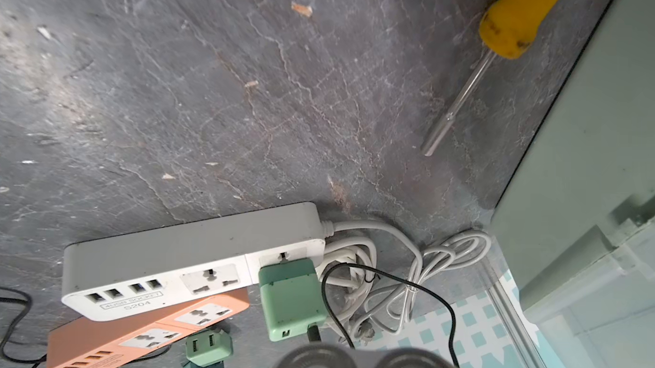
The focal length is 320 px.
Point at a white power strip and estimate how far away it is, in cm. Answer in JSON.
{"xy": [128, 274], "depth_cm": 19.1}
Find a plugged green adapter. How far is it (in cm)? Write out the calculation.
Position in the image: (290, 286)
Endpoints: (263, 305), (320, 292)
Size in pixels = √((320 - 263)² + (305 - 292)²) = 58 px
Actual size ≈ 4.0 cm
Depth = focal length · actual size / size in pixels = 320 · 4.0 / 58 = 22.1 cm
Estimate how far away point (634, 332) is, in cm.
24.2
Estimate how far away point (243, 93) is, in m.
0.152
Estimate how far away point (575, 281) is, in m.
0.248
